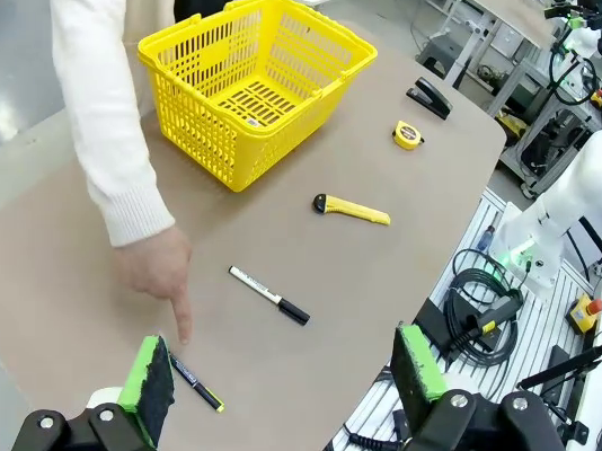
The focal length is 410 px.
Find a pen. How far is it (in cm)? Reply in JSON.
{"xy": [293, 311], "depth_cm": 57.6}
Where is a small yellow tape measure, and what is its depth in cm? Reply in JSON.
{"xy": [406, 134], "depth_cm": 84.0}
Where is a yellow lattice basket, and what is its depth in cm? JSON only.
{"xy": [248, 78], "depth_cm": 82.1}
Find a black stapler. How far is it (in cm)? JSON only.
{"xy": [423, 93], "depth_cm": 94.2}
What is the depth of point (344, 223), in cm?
69.2
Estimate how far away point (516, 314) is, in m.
0.856
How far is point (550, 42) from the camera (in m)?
1.672
